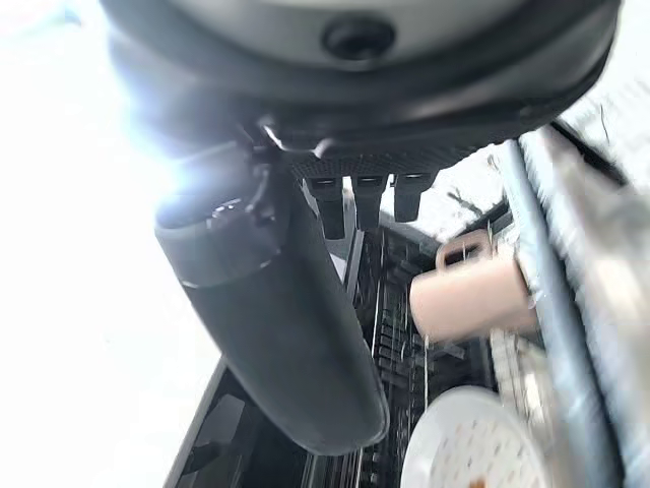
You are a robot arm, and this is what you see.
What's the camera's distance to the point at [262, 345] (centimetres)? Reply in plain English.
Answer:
The distance from the camera to the point at [262, 345] is 7.2 centimeters.
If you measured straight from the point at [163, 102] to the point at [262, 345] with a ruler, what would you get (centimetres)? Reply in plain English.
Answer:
distance from the point at [163, 102] to the point at [262, 345] is roughly 5.3 centimeters
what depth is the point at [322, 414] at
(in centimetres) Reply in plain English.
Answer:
The point at [322, 414] is at a depth of 8.6 centimeters.
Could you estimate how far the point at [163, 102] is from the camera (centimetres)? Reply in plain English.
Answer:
The point at [163, 102] sits 5.0 centimeters from the camera.
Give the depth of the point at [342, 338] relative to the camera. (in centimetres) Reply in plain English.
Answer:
The scene depth at the point at [342, 338] is 7.9 centimeters.
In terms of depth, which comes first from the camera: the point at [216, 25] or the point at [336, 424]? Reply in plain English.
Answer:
From the camera's viewpoint, the closer of the point at [216, 25] and the point at [336, 424] is the point at [216, 25].
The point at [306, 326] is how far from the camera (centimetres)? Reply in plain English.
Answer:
Along the camera's viewing axis, the point at [306, 326] is 7.3 centimeters out.
